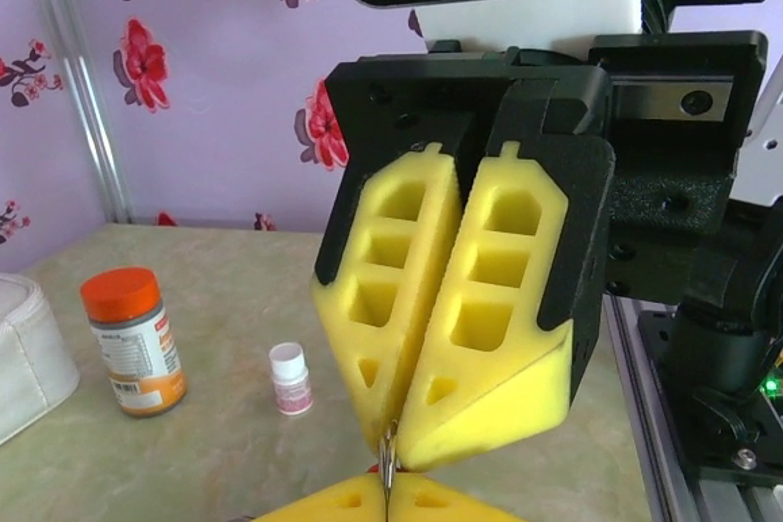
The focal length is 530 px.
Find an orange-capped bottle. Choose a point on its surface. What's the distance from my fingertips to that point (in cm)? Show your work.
Where the fingertips would meet: at (387, 468), depth ≈ 9.5 cm
Orange-capped bottle: at (131, 341), depth ≈ 38.3 cm
Forward = object depth - fingertip depth = 38.3 - 9.5 = 28.8 cm
Right of the fingertips ≈ -18.2 cm
Down from the fingertips ≈ -0.2 cm
Distance = √(forward² + right² + down²) = √(28.8² + (-18.2)² + (-0.2)²) = 34.1 cm
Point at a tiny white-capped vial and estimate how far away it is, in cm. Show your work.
Location: (291, 380)
Edges: (282, 342), (298, 414)
Span in the image = √((298 - 282)² + (414 - 342)²) = 74 px
Actual span ≈ 5.8 cm
Distance = focal length · actual span / span in the image = 530 · 5.8 / 74 = 41.5 cm
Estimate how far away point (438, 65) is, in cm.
12.7
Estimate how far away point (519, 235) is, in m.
0.104
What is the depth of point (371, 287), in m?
0.115
